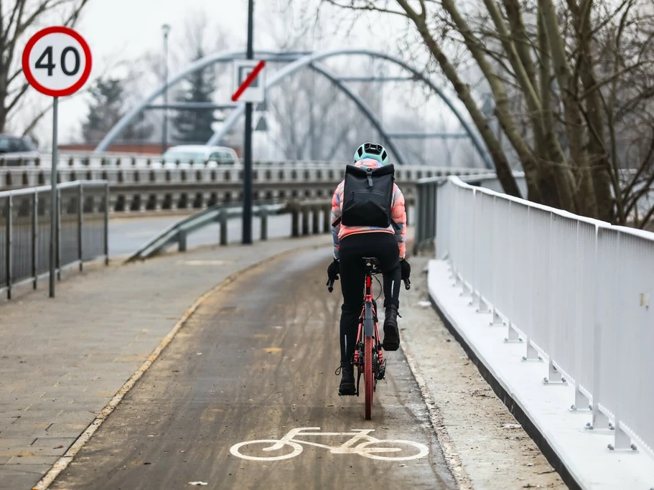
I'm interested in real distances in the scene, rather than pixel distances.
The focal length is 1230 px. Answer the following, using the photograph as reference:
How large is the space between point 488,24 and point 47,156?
2574 cm

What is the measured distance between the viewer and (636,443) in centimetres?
576

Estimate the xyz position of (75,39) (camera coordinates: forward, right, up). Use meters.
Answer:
(13.59, -2.79, 2.28)

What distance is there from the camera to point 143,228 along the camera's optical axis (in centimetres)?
3117

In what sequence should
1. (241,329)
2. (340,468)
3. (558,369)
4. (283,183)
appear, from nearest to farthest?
(340,468) < (558,369) < (241,329) < (283,183)

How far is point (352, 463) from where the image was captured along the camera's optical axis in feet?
21.5

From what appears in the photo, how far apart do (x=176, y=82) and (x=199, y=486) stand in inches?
2895

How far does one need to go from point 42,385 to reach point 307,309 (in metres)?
5.22

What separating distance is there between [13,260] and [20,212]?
590mm

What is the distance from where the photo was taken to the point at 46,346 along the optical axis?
10.5 metres

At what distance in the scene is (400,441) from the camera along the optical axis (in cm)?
710

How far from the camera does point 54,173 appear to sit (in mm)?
13753

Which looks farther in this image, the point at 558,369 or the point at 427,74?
the point at 427,74

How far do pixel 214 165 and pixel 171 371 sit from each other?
167 feet

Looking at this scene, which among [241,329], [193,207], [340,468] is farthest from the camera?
[193,207]

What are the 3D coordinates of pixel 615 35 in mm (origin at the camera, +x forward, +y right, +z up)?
(18882, 4440, 3225)

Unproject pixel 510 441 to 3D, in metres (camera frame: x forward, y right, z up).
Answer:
(7.08, 1.06, -1.13)

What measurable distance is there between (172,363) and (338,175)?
59.0 metres

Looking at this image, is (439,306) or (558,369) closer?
(558,369)

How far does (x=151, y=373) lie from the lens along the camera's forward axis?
30.8ft

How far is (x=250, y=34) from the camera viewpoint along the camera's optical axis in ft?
80.4

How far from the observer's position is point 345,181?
25.6ft

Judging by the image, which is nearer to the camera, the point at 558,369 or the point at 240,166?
the point at 558,369
